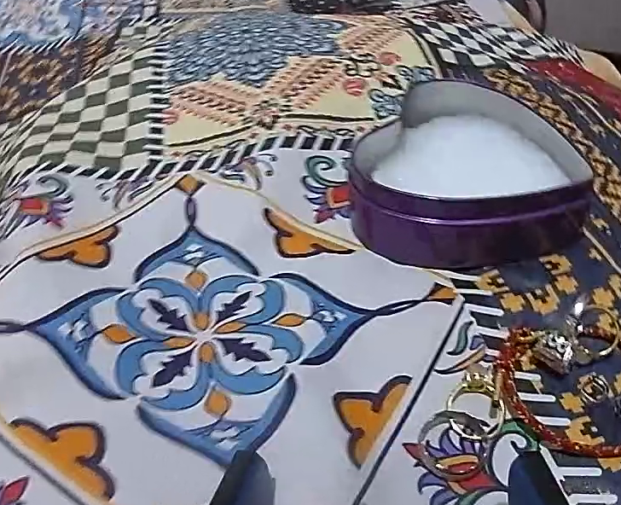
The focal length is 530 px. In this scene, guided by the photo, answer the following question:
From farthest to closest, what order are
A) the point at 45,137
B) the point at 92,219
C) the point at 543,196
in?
1. the point at 45,137
2. the point at 92,219
3. the point at 543,196

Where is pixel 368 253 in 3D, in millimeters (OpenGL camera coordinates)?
(23, 0, -214)

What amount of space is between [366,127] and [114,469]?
0.21 meters

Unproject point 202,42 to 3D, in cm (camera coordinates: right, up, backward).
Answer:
(-7.5, 14.2, -32.9)

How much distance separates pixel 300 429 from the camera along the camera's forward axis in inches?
5.65

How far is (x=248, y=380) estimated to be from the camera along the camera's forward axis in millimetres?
158

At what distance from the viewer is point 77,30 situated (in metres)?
0.48

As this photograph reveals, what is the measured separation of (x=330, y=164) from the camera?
10.03 inches

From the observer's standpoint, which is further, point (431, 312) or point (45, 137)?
point (45, 137)

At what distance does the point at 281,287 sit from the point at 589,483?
5.00 inches

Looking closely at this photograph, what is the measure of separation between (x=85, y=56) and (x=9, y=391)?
1.297 feet

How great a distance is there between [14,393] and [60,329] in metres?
0.03

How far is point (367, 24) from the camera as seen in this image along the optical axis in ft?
1.16

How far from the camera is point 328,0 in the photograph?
661mm

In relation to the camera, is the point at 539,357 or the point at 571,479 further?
the point at 539,357

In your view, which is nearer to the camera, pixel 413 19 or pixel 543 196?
pixel 543 196

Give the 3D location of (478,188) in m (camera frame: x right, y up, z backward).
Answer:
(0.066, 0.027, -0.202)

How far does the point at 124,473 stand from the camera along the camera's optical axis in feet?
0.40

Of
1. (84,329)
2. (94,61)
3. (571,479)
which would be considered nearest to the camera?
(571,479)

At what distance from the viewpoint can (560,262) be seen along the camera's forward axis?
0.654 ft

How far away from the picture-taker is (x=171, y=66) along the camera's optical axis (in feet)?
1.03

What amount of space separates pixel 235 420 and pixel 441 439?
6.3cm

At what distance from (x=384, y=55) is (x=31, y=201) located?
22.3cm
